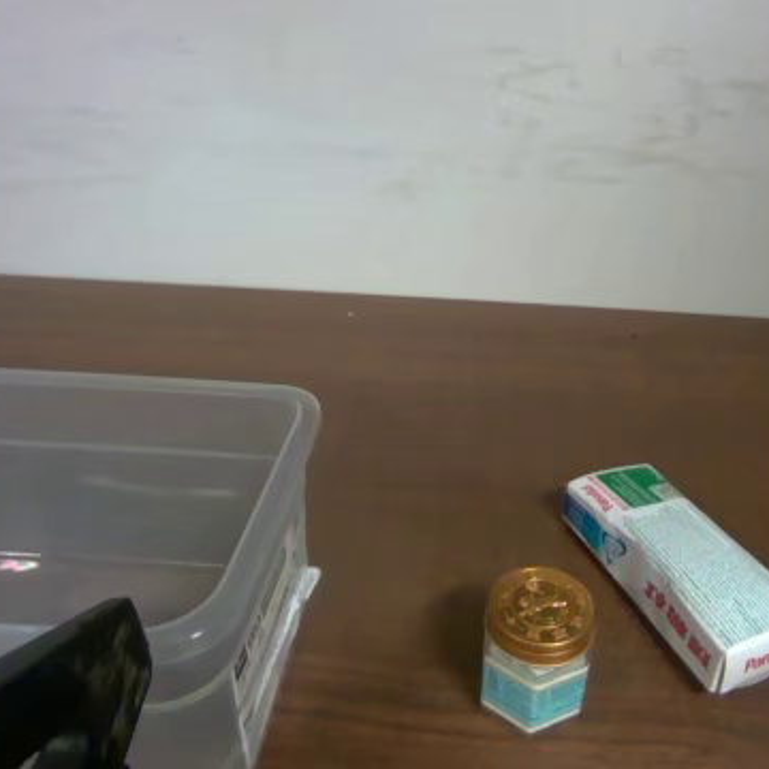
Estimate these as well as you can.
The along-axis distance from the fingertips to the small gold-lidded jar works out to 122 millimeters.
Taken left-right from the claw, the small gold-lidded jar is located 21 millimeters right.
